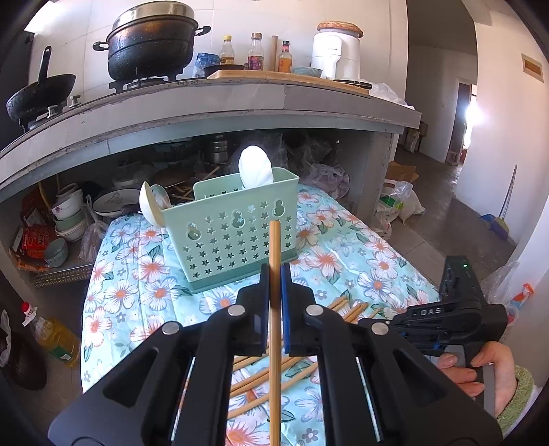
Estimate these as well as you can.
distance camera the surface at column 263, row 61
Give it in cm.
That's 65.7 cm.

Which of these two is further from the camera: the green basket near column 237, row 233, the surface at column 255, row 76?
The surface at column 255, row 76 lies farther out.

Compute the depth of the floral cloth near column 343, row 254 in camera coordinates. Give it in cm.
36.0 cm.

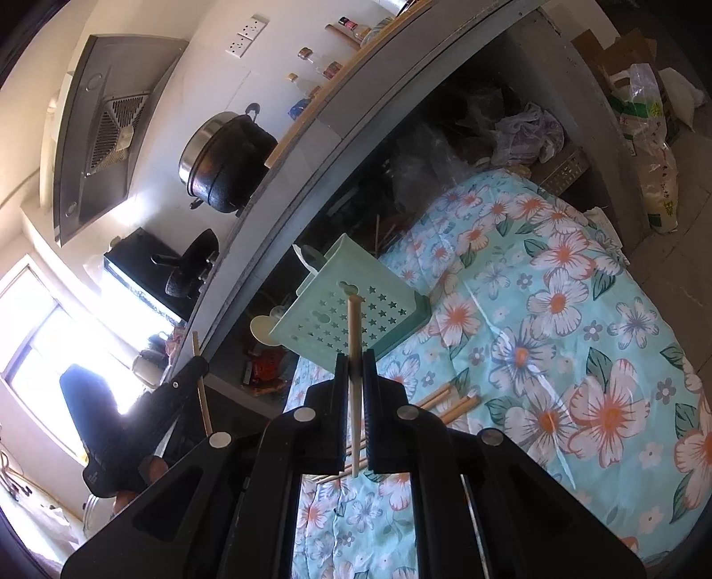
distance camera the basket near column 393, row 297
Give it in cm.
That's 32.2 cm.

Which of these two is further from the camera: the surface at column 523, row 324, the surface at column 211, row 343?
The surface at column 211, row 343 lies farther out.

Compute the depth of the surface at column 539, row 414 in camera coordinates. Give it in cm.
15.4 cm.

